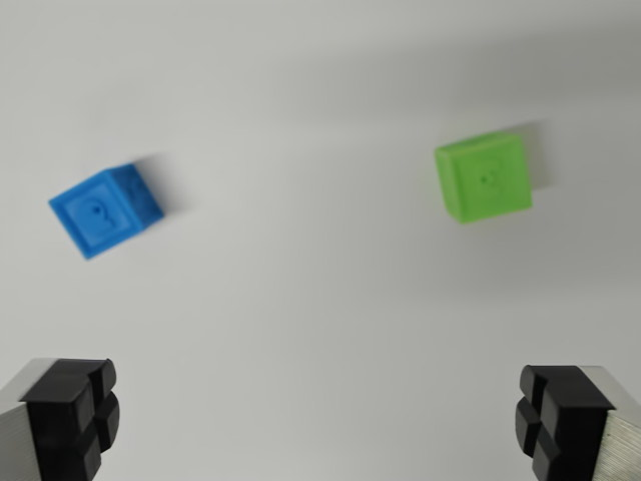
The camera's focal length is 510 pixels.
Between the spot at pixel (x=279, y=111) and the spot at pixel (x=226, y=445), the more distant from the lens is the spot at pixel (x=226, y=445).
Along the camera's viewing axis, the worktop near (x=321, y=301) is 459 mm out.
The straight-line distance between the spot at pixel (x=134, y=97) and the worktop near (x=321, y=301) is 234 mm.
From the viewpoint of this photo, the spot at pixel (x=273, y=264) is 452 mm away.
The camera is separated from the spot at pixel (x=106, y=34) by 410 mm.
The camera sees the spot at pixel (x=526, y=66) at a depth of 406 mm.
